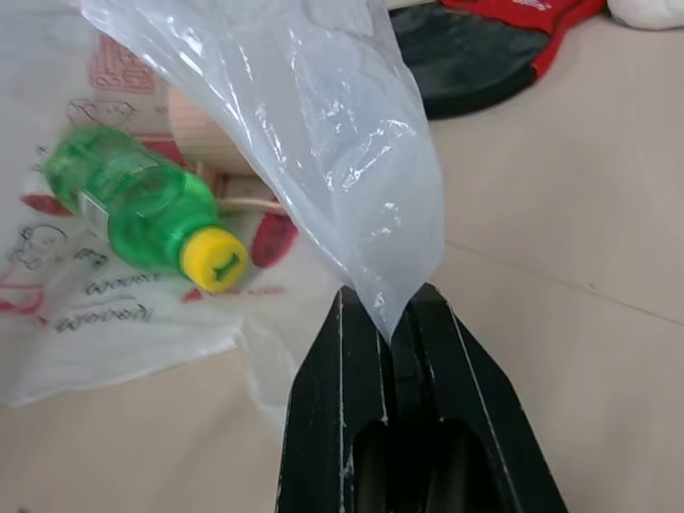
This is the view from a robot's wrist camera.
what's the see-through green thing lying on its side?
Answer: a plastic bottle
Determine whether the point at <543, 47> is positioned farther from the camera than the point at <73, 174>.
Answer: Yes
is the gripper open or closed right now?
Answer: it's closed, pinching a bit of the plastic.
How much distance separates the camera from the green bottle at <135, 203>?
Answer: About 7.7 in
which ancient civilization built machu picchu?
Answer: the inca
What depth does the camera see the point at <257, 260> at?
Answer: About 8.8 in
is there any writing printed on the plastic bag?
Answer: yes, there is
